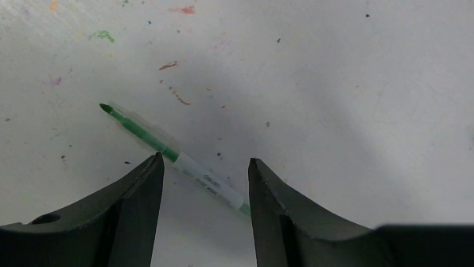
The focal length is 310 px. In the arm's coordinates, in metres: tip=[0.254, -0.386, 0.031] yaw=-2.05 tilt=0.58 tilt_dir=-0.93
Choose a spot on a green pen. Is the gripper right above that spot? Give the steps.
Green pen: at (145, 134)
Going straight down, the gripper lands at: (197, 146)
Gap right in the picture ≈ -0.026 m
Gap up in the picture ≈ 0.009 m
Picture right, in the arm's axes = (cos(yaw), sin(yaw)) = (cos(-2.05), sin(-2.05)) = (-0.461, -0.887)
Picture up, in the arm's axes = (-sin(yaw), cos(yaw)) = (0.887, -0.461)
Move = gap right × picture right + gap up × picture up = -0.026 × (-0.461, -0.887) + 0.009 × (0.887, -0.461) = (0.020, 0.019) m
Goal = tip + move = (0.254, -0.386) + (0.020, 0.019) = (0.274, -0.367) m
Distance to move = √(0.020² + 0.019²) = 0.028 m
Lined up (within 0.02 m)? 0.028 ≥ 0.02, so no
